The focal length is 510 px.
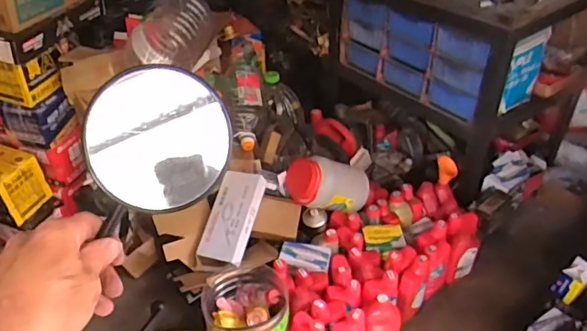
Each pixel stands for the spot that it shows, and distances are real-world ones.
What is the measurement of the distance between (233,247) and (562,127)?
5.545 feet

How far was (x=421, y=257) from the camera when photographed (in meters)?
1.721

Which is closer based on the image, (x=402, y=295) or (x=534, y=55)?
(x=402, y=295)

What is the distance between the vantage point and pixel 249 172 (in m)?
1.891

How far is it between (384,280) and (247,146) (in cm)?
70.2

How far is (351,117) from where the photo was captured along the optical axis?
2.400 meters

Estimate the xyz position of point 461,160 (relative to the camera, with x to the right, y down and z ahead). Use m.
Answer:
(0.654, -0.016, 2.096)

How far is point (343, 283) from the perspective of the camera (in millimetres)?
1655

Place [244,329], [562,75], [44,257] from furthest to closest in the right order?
[562,75], [244,329], [44,257]

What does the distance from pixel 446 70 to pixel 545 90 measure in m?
0.477

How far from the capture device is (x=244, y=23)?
2777 millimetres

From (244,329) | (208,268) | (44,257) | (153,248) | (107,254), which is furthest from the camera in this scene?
(153,248)

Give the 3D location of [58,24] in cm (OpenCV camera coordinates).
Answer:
(-85.8, -51.2, 178.5)

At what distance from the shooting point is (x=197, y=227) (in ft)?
5.764

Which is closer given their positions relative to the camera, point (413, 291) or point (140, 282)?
point (413, 291)

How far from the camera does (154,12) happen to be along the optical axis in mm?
2111

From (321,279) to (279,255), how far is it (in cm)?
16.8

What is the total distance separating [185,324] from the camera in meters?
1.765

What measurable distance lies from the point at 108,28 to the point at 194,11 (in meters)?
0.375

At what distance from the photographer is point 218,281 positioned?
156.3 cm

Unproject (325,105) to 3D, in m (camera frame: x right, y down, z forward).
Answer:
(0.144, -0.290, 2.502)

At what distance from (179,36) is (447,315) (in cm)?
144.6

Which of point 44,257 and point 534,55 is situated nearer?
point 44,257
